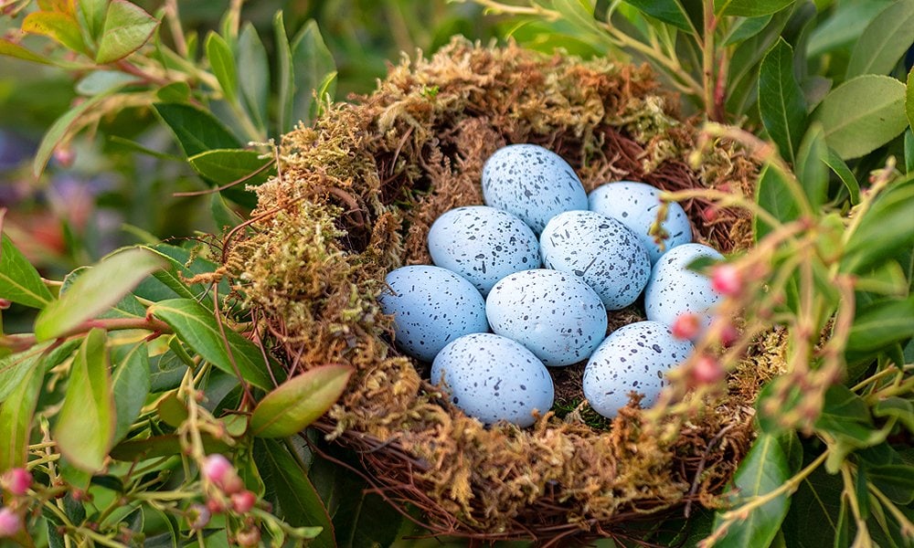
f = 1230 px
What is the true 3D distance from the blue speckled egg @ column 494, row 379 to the clutch of eggs @ column 550, row 295, in mm? 33 millimetres
i need the depth for the clutch of eggs @ column 550, row 295
In mm, please. 312 millimetres
What's the depth of point column 645, row 449 in this frame, in mm? 261 millimetres
Tell me if the blue speckled egg @ column 494, row 379 is nearer to the camera than 100 millimetres. No
how far away is point column 596, row 411 from the camera in this shot
In mm, please. 303 millimetres
What's the camera's distance to point column 438, row 302, in mm? 311 millimetres
Estimate the distance between the camera and point column 629, row 271. In mm, please. 325 millimetres
Compute the norm of the vector from point column 645, row 449 to point column 629, row 271. In mm, please. 75 millimetres
